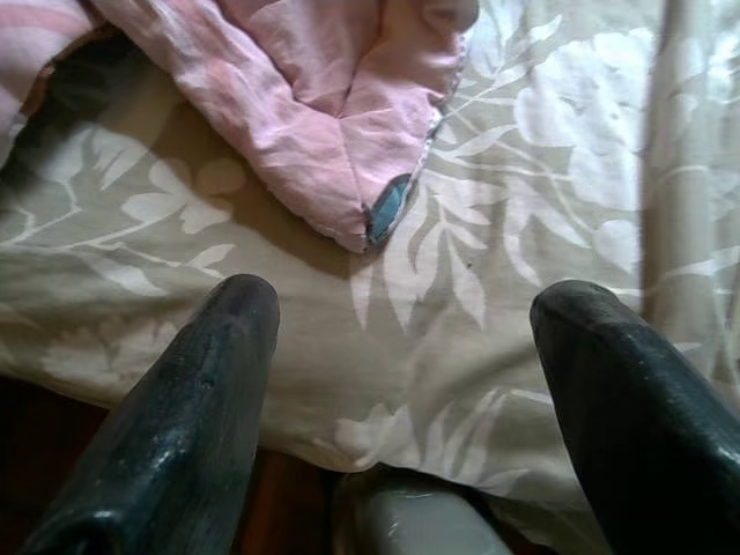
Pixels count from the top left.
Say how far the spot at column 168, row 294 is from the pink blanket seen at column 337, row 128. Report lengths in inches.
Approximately 4.6 inches
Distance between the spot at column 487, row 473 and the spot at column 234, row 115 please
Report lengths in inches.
Approximately 8.8 inches
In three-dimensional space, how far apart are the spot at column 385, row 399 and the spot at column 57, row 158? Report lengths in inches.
Approximately 8.0 inches
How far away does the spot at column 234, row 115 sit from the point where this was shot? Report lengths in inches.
Approximately 8.5 inches
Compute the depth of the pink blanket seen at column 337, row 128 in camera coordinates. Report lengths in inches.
Approximately 8.9 inches
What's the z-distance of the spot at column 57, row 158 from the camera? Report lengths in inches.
Approximately 9.0 inches
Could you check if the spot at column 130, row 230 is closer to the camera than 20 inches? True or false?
True
